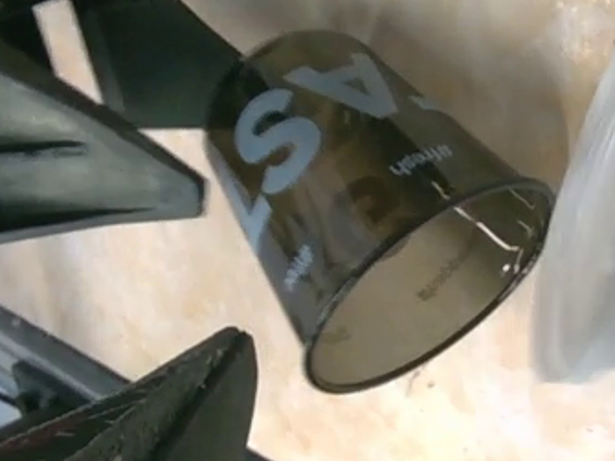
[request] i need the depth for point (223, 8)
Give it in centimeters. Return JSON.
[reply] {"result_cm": 33.9}
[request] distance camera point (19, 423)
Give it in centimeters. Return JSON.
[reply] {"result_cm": 70.2}
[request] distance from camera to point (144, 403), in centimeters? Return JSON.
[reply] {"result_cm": 10.7}
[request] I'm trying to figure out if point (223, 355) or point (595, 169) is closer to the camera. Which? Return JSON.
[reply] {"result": "point (223, 355)"}
